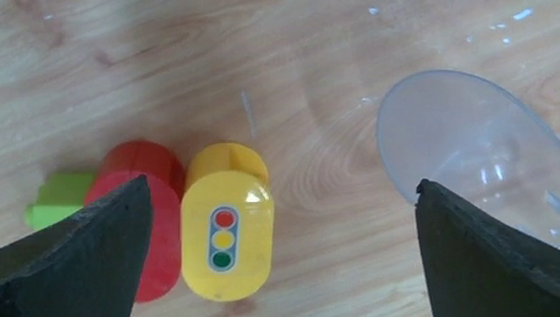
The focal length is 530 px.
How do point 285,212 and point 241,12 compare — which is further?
point 285,212

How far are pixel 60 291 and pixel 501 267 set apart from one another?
7.6 centimetres

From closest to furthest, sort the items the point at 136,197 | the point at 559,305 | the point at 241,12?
the point at 559,305 → the point at 136,197 → the point at 241,12

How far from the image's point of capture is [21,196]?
0.241m

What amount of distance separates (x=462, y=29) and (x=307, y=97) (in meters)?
0.076

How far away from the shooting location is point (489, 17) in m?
0.233

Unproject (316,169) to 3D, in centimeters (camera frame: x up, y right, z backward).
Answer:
(-0.5, 1.7, -25.4)

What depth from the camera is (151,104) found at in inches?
9.11

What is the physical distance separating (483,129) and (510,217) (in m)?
0.055

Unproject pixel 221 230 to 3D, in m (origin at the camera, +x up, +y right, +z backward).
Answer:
(-0.030, -0.024, -0.223)

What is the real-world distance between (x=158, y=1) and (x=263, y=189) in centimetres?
8.8

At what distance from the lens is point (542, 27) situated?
0.238 meters

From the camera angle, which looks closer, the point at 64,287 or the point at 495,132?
the point at 64,287

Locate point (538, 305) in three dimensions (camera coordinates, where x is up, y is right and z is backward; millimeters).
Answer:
(-22, 39, -79)

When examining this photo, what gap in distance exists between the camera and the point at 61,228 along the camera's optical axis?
106 millimetres

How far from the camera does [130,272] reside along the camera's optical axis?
131 mm

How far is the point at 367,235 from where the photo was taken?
27.2cm

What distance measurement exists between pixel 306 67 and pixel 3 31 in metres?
0.126

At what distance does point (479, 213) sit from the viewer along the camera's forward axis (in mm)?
118

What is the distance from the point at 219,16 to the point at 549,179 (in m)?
0.187

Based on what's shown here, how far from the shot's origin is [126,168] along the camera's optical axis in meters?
0.215

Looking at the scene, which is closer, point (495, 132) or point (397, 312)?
point (495, 132)

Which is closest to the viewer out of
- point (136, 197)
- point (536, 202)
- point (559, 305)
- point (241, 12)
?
point (559, 305)
